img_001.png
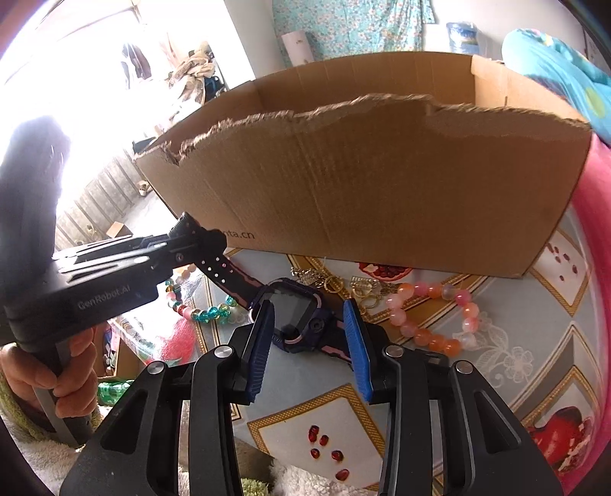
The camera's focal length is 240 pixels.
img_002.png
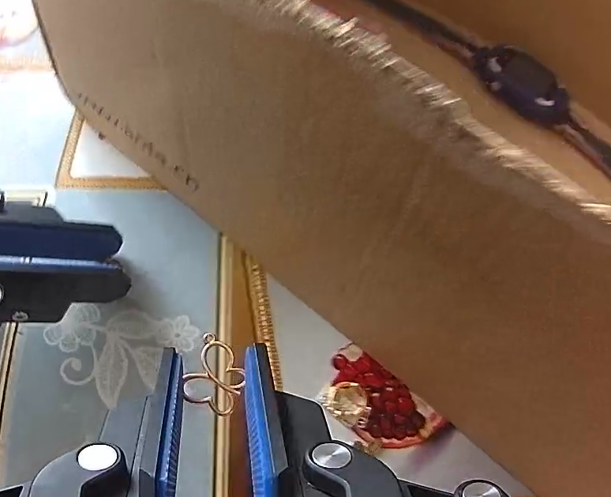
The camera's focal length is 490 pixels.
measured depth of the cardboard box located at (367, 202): 0.109 metres
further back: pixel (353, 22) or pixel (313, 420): Pixel (353, 22)
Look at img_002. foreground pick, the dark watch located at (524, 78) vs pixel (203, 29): Pixel (203, 29)
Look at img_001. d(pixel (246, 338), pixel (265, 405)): 0.068 metres
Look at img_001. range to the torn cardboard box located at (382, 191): 0.108 metres
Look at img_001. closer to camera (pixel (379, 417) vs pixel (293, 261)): Pixel (379, 417)
